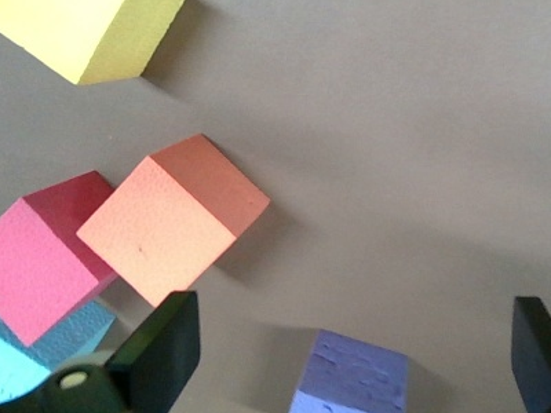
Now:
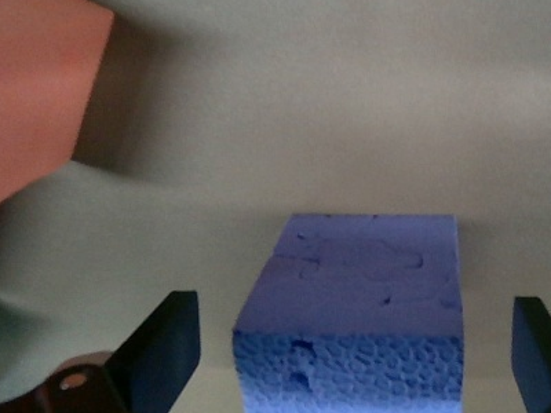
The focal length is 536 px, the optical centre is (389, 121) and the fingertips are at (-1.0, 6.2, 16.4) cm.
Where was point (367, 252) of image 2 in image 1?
[360, 365]
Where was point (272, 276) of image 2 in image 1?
[311, 365]
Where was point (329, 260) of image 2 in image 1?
[340, 365]
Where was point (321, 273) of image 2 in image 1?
[336, 370]
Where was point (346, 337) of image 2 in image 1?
[346, 408]
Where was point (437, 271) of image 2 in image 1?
[394, 387]
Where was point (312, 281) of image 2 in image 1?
[332, 375]
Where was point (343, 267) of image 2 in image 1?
[347, 370]
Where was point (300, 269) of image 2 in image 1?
[326, 365]
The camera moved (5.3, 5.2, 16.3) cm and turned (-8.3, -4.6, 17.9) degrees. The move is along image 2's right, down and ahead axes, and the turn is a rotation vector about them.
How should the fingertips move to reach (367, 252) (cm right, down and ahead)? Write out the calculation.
In image 1: (360, 365)
Lens distortion: small
Corrected for the turn = (360, 365) rotated by (8.3, 4.6, -17.9) degrees = (464, 269)
Parallax in x = 464 - 367 = 97 px
Pixels from centre = 464 - 389 = 75 px
Depth = (focal length * move right - pixels from centre * move ahead) / parallax = (536 * 5.3 - 75 * 16.3) / 97 = (2840.8 - 1222.5) / 97 = 1618.3 / 97 = 16.7 cm
Right of the camera = (x - centre x) * depth / focal length = (367 - 389) * 16.7 / 536 = -0.7 cm
Down from the camera = (y - centre y) * depth / focal length = (252 - 121) * 16.7 / 536 = 4.1 cm
Offset = (right, down, depth) - fingertips = (-0.7, 4.1, 16.7) - (-1.0, 6.2, 16.4) = (0.3, -2.1, 0.3) cm
Is that point where the fingertips would close? no
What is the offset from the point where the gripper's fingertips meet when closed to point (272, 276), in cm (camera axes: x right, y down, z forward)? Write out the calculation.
In image 1: (311, 365)
Lens distortion: small
Corrected for the turn = (311, 365) rotated by (8.3, 4.6, -17.9) degrees = (419, 282)
Parallax in x = 419 - 272 = 147 px
Pixels from centre = 419 - 389 = 30 px
Depth = (focal length * move right - pixels from centre * move ahead) / parallax = (536 * 5.3 - 30 * 16.3) / 147 = (2840.8 - 489) / 147 = 2351.8 / 147 = 16.0 cm
Right of the camera = (x - centre x) * depth / focal length = (272 - 389) * 16.0 / 536 = -3.5 cm
Down from the camera = (y - centre y) * depth / focal length = (276 - 121) * 16.0 / 536 = 4.6 cm
Offset = (right, down, depth) - fingertips = (-3.5, 4.6, 16.0) - (-1.0, 6.2, 16.4) = (-2.5, -1.6, -0.4) cm
Is that point where the fingertips would close? maybe
